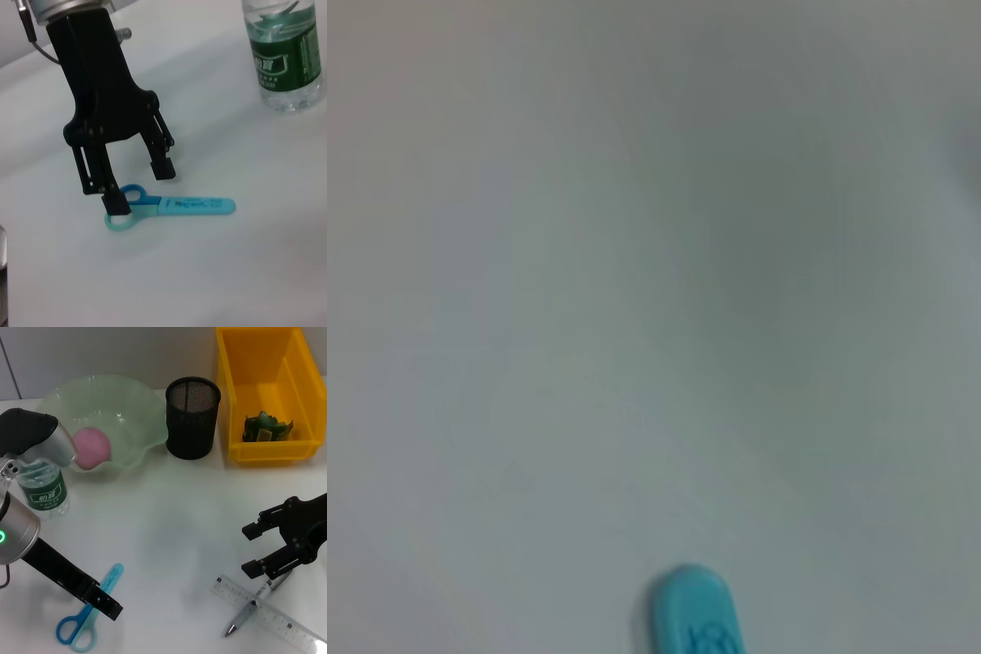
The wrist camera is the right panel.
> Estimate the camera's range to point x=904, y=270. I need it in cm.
25.6 centimeters
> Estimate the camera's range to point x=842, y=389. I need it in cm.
24.2 centimeters
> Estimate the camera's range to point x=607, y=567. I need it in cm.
21.3 centimeters
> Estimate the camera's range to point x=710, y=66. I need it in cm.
25.0 centimeters
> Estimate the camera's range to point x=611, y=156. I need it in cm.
23.6 centimeters
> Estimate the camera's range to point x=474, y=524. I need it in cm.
20.6 centimeters
